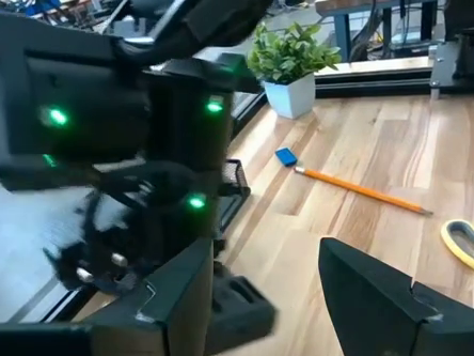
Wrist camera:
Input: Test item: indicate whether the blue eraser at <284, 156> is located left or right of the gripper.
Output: right
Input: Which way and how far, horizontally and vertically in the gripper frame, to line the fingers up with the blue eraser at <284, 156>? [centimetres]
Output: right by 5.2 cm; down by 6.7 cm
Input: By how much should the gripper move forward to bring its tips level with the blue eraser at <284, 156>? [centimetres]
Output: 40.8 cm
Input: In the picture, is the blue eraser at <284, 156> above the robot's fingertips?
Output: yes
